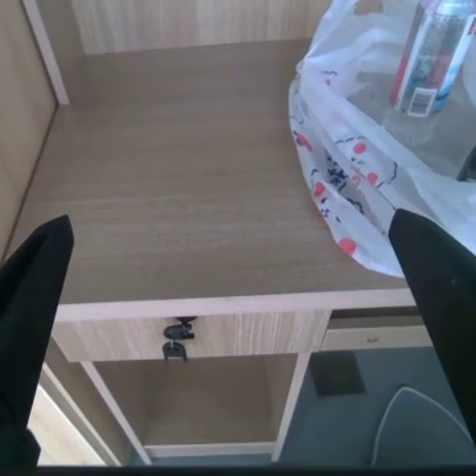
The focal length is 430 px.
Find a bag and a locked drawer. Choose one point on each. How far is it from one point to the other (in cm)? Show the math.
Bag: at (378, 171), depth ≈ 35.2 cm
Locked drawer: at (270, 332), depth ≈ 44.5 cm
Gap in the image plane ≈ 16.6 cm
Depth gap = 44.5 − 35.2 = 9.3 cm
Total distance = √(gap in the image plane² + depth gap²) = √(16.6² + 9.3²) = 19.0 cm
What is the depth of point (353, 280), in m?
0.374
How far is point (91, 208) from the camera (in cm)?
44.6
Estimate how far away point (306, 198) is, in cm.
43.6
